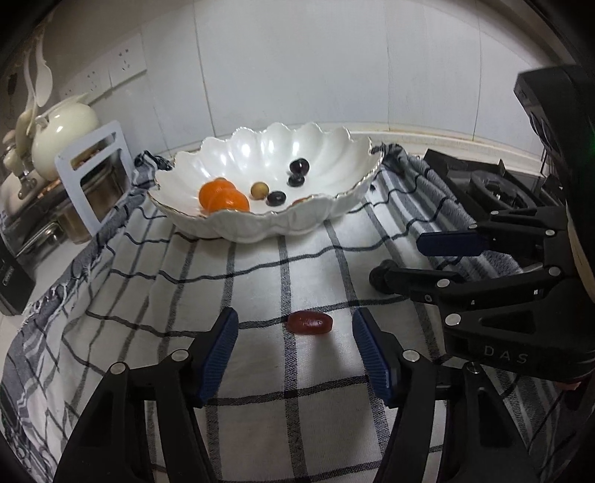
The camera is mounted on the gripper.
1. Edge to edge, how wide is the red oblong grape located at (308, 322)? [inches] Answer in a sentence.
To grasp the red oblong grape located at (308, 322), the gripper must open about 0.7 inches.
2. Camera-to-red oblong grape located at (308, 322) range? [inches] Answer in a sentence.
The z-distance from the camera to the red oblong grape located at (308, 322) is 6.0 inches.
